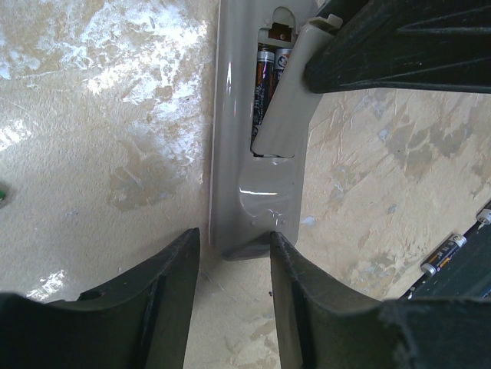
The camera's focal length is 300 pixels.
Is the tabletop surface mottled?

Yes, the surface has a mottled beige and grey look.

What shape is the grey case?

It is long and narrow with rounded edges.

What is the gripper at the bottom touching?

The end of a grey plastic case

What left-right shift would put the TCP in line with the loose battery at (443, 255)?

16.0 centimetres to the right

